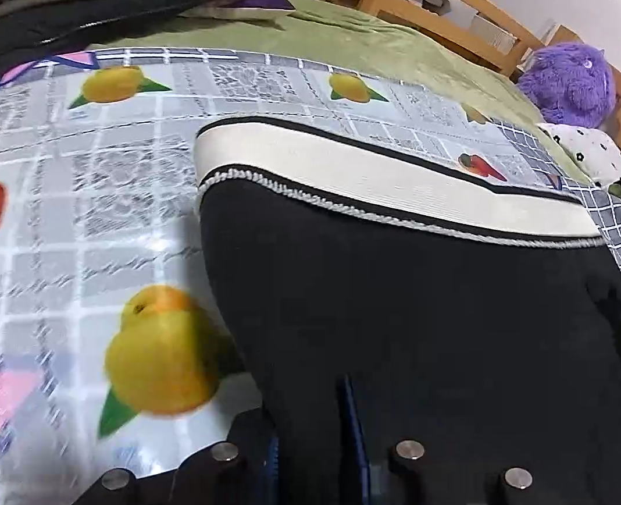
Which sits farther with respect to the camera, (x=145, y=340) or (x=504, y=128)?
(x=504, y=128)

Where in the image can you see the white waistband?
(367, 179)

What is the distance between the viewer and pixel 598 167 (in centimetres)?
77.0

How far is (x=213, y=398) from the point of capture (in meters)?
0.134

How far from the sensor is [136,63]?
295 millimetres

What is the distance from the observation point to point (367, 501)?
0.193 ft

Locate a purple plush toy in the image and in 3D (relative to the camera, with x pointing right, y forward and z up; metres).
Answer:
(568, 83), at (0.894, 0.919, 0.628)

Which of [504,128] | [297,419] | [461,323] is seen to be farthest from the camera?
[504,128]

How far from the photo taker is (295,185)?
150mm

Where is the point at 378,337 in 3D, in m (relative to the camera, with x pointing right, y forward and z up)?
(0.026, 0.132, -0.032)

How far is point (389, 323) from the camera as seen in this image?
13.9 cm

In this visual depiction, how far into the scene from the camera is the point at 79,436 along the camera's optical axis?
0.338 feet

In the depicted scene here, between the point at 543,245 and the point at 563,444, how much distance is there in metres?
0.125

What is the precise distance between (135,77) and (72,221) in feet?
0.573

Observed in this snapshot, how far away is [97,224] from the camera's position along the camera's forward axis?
16.7 centimetres

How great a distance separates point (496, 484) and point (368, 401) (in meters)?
0.042

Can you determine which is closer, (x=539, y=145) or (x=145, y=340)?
(x=145, y=340)

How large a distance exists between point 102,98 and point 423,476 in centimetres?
31.1

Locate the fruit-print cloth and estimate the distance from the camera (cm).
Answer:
(47, 191), 16.8 cm

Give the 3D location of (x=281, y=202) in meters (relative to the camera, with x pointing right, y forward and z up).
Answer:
(-0.012, 0.144, 0.020)
